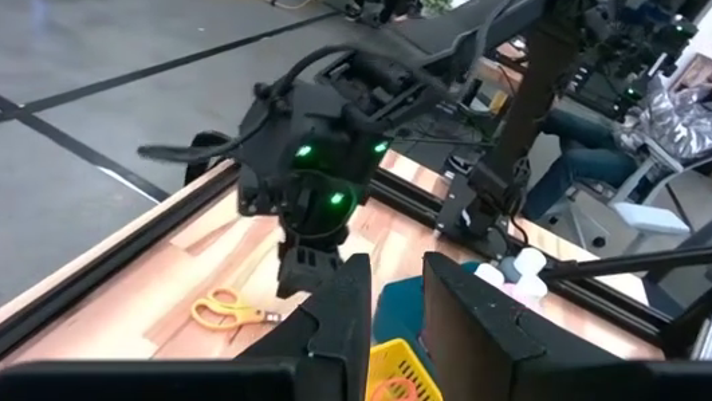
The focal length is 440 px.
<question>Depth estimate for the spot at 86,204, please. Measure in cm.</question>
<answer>That's 167.7 centimetres.</answer>
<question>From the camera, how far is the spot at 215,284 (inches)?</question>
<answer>It's 20.1 inches away.</answer>
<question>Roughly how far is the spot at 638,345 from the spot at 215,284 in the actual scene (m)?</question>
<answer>About 0.659 metres, straight-line.</answer>
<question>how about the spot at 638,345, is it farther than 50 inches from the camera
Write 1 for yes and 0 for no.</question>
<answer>0</answer>
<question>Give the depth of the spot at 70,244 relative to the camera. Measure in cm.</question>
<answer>Approximately 152.0 centimetres.</answer>
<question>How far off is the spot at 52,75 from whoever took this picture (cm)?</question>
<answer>224.4 centimetres, roughly.</answer>
